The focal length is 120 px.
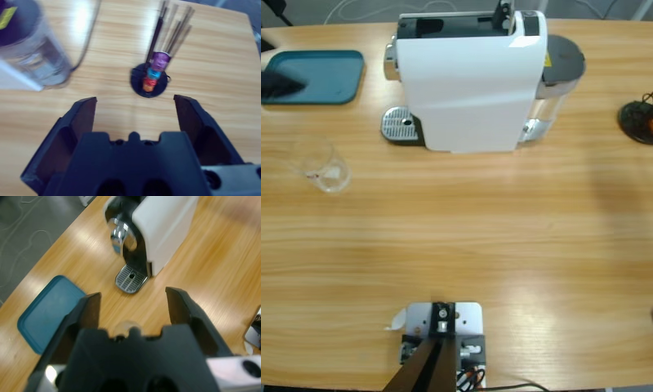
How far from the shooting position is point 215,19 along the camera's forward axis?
44.8cm

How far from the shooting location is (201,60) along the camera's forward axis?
0.388 m

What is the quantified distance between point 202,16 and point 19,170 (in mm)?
727

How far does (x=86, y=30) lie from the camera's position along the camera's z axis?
0.386m

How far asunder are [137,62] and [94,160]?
0.354 metres

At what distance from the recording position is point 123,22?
1.333 ft

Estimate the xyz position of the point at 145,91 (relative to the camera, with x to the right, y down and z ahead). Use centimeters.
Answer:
(3.3, -3.3, 33.4)

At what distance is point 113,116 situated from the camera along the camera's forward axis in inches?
12.44

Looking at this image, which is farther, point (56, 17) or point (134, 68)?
point (56, 17)

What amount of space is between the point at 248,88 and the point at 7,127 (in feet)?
2.235

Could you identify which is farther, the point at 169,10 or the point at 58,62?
the point at 169,10

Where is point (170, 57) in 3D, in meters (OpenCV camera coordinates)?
(0.066, -0.083, 0.218)

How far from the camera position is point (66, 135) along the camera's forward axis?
0.077 m

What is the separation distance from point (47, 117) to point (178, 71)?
0.382 metres

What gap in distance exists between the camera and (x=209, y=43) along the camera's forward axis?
0.412 meters

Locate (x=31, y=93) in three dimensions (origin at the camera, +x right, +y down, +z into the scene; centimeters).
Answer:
(-26.9, -2.6, 31.5)

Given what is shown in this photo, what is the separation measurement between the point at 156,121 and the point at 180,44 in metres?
0.273

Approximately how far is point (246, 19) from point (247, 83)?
311mm

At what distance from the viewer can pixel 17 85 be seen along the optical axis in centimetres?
28.8

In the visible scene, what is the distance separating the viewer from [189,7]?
0.456 m

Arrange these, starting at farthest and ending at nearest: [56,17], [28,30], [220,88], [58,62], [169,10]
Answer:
1. [169,10]
2. [56,17]
3. [220,88]
4. [58,62]
5. [28,30]

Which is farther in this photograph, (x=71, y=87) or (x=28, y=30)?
(x=71, y=87)

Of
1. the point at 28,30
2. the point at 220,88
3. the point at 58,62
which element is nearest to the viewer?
the point at 28,30
